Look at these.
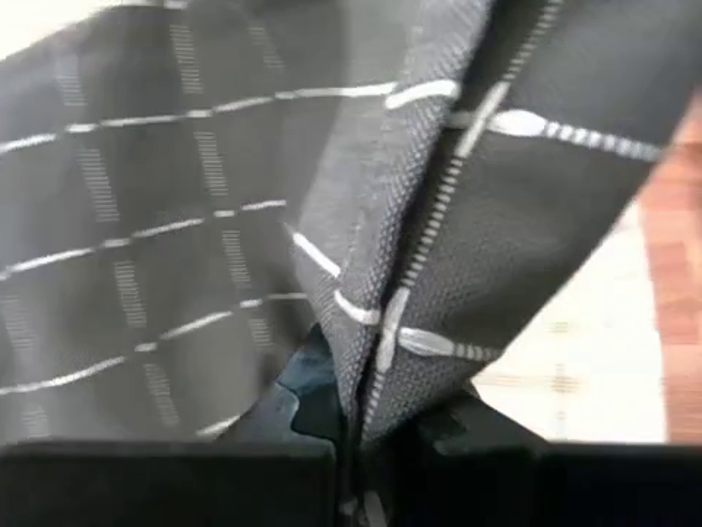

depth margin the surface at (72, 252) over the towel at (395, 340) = 125 millimeters
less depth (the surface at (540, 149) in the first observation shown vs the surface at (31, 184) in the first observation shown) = the surface at (540, 149) in the first observation shown
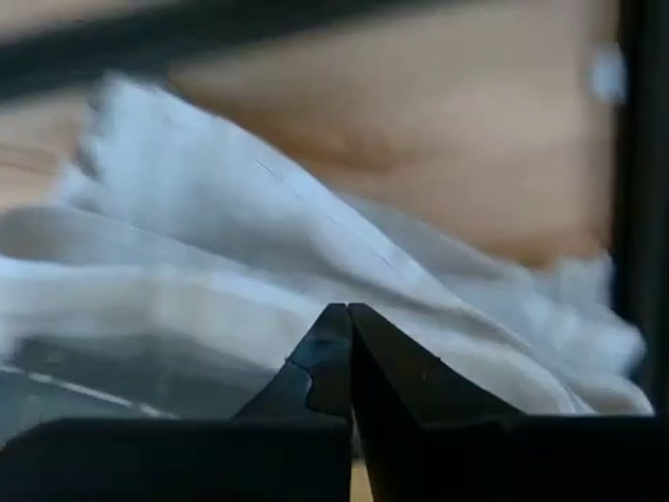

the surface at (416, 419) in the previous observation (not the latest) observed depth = 69 millimeters
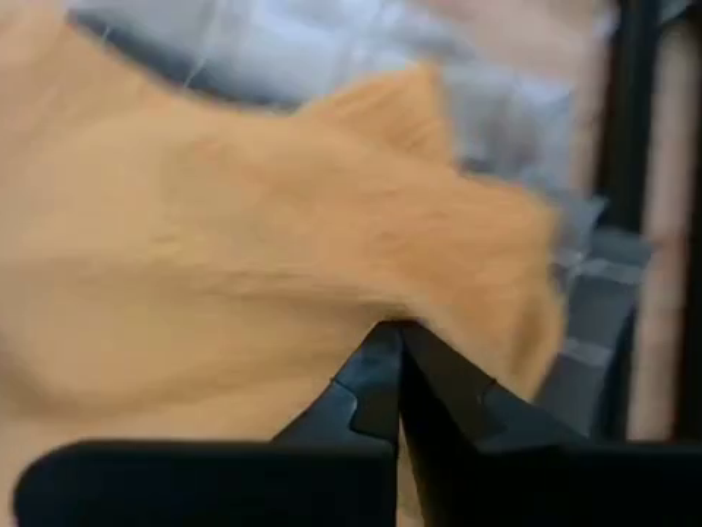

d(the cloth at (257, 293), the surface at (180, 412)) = 47 millimeters
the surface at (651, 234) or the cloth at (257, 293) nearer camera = the cloth at (257, 293)
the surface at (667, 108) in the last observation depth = 250 millimeters
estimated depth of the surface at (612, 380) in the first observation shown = 212 millimeters
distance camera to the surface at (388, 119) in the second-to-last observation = 161 millimeters
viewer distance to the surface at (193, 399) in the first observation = 196 millimeters
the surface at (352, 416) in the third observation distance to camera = 62 millimeters
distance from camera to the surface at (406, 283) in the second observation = 169 millimeters
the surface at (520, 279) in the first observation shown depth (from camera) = 72 millimeters
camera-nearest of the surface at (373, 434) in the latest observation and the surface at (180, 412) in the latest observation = the surface at (373, 434) in the latest observation
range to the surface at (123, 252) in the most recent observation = 158 millimeters
